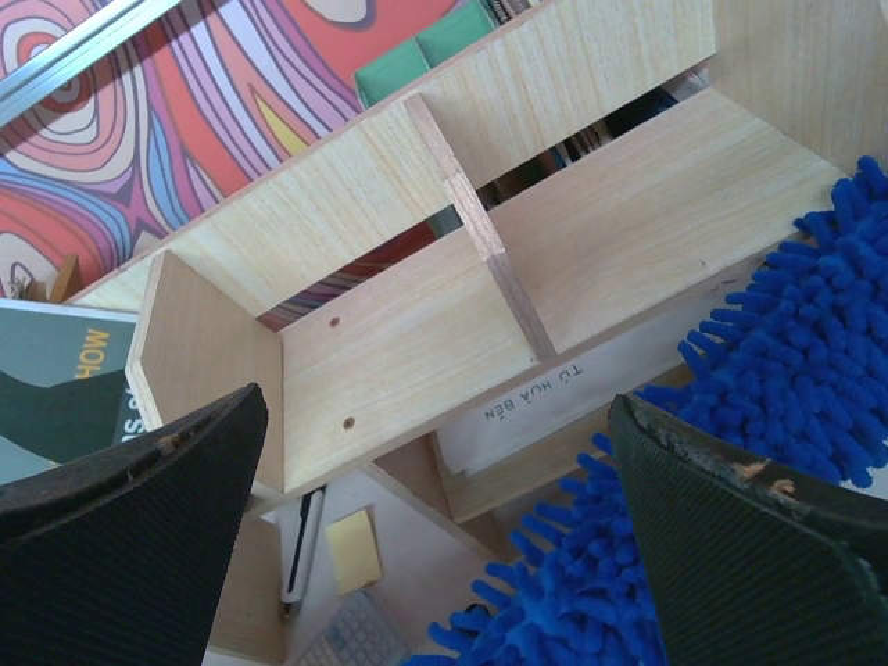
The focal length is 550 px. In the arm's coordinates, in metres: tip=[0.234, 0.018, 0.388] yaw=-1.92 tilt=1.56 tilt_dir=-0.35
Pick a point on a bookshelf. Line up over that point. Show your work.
Bookshelf: at (661, 215)
Where the gripper would land: (571, 551)
Offset right in the picture ≈ 0.083 m
Offset up in the picture ≈ 0.189 m
Picture right, in the arm's axes = (cos(yaw), sin(yaw)) = (cos(-1.92), sin(-1.92)) = (-0.342, -0.940)
Picture up, in the arm's axes = (-sin(yaw), cos(yaw)) = (0.940, -0.342)
Move = offset right × picture right + offset up × picture up = 0.083 × (-0.342, -0.940) + 0.189 × (0.940, -0.342) = (0.149, -0.143) m
Goal = tip + move = (0.234, 0.018) + (0.149, -0.143) = (0.383, -0.125) m
Length of the move = √(0.149² + (-0.143)²) = 0.207 m
Already lined up (within 0.02 m)? 0.207 ≥ 0.02, so no
